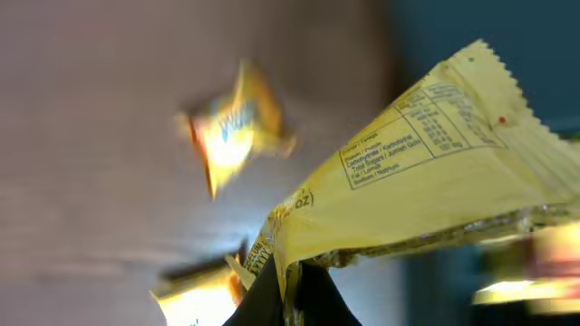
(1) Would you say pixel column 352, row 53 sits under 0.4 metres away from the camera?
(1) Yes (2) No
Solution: 1
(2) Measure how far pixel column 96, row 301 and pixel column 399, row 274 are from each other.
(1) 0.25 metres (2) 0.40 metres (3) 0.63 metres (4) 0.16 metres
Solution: 1
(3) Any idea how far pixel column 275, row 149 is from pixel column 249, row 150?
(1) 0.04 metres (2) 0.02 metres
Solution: 1
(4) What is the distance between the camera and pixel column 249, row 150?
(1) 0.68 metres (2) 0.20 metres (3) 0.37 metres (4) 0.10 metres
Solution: 2
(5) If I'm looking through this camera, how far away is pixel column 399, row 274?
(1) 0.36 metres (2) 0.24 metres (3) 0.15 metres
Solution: 2
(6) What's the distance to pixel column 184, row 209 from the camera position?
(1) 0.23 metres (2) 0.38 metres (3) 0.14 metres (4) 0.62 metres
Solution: 1
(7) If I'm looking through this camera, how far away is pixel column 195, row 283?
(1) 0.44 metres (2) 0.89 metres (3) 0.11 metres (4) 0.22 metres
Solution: 4
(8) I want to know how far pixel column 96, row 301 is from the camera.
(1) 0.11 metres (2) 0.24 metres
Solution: 2
